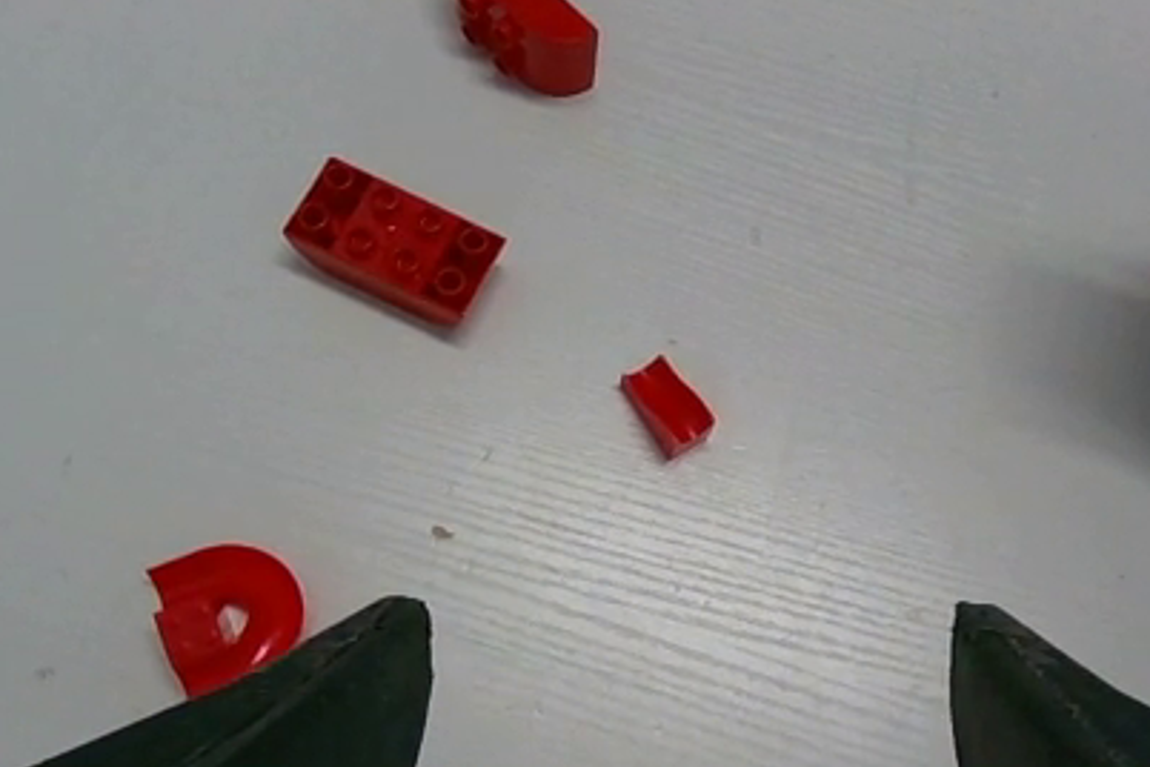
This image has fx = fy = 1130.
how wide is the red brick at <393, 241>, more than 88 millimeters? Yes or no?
No
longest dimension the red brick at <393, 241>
63 millimeters end to end.
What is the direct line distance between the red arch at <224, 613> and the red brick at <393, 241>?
127 millimeters
